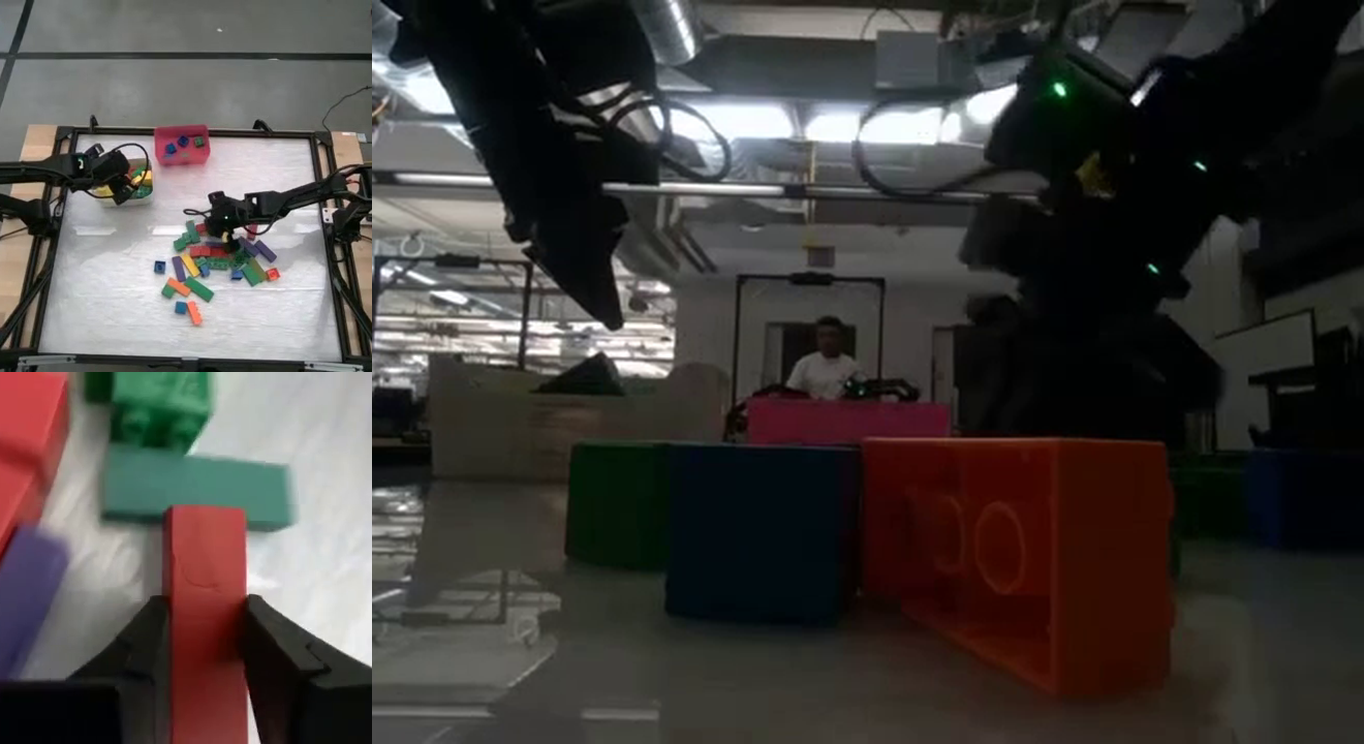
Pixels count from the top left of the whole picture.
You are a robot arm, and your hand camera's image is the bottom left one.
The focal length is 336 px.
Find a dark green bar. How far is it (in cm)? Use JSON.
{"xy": [195, 491], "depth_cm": 12.4}
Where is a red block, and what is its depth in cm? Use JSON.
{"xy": [204, 594], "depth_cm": 9.8}
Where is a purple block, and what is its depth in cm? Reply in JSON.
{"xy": [11, 615], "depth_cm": 9.1}
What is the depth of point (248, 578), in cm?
13.8
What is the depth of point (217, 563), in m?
0.10
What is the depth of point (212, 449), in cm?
14.6
